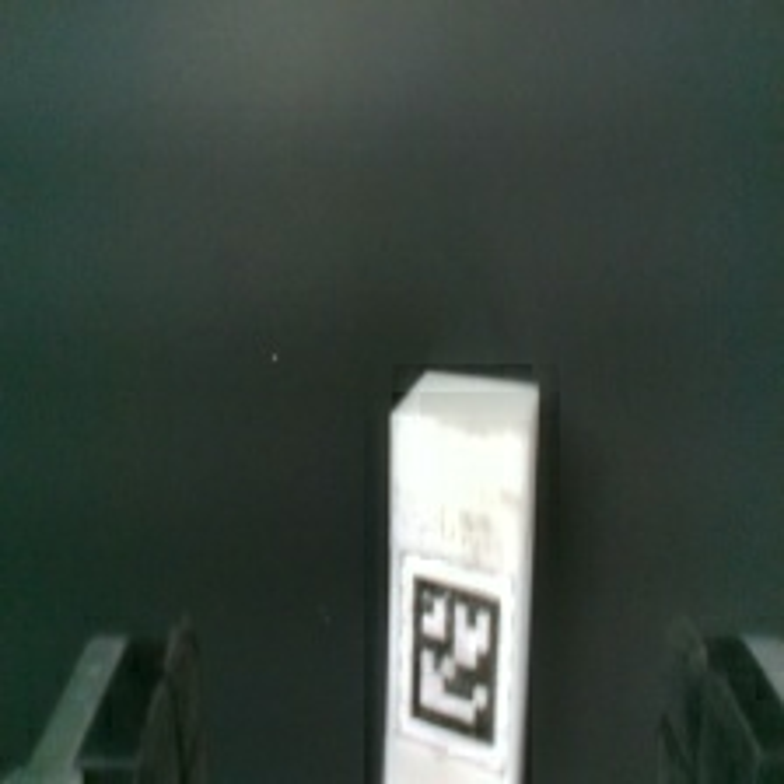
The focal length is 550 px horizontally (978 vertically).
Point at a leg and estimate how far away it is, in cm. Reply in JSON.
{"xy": [463, 561], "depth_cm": 12.1}
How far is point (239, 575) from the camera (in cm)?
17.6
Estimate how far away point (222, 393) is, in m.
0.171
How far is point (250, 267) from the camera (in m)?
0.163
